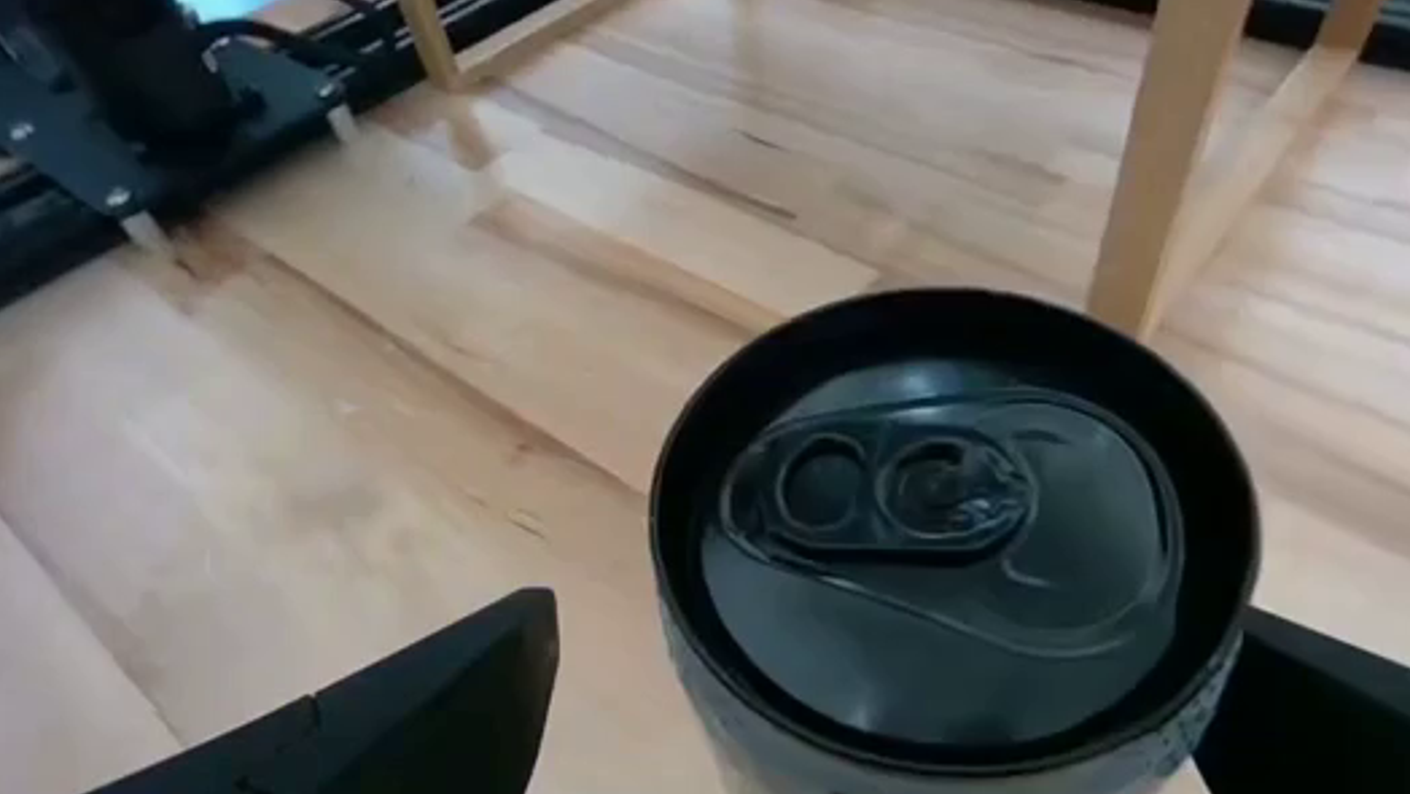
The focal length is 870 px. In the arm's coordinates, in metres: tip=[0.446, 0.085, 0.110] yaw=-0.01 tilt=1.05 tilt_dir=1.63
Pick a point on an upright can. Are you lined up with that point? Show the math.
Upright can: at (953, 585)
Where the gripper would land if lowered vertically: (866, 614)
Gap right in the image ≈ 0.009 m
Gap up in the image ≈ -0.010 m (as if seen from straight overhead; perspective puts the point's pixel above the landing spot)
Image right, in the arm's axes = (cos(yaw), sin(yaw)) = (cos(-0.01), sin(-0.01)) = (1.000, -0.010)
Image up, in the arm's axes = (-sin(yaw), cos(yaw)) = (0.010, 1.000)
Move = gap right × image right + gap up × image up = 0.009 × (1.000, -0.010) + (-0.010) × (0.010, 1.000) = (0.009, -0.010) m
Goal = tip + move = (0.446, 0.085) + (0.009, -0.010) = (0.455, 0.075) m
Distance to move = √(0.009² + (-0.010)²) = 0.013 m
Lined up (within 0.02 m)? 0.013 < 0.02, so yes
